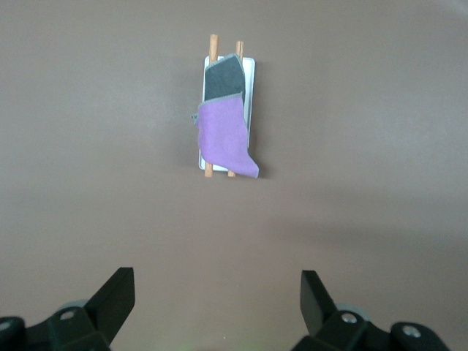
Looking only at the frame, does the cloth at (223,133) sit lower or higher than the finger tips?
higher
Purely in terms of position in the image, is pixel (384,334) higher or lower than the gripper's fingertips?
lower
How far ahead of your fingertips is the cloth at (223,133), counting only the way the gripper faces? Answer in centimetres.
34.3
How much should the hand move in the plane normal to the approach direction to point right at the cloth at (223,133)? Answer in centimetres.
left: 1.3; up: 11.2
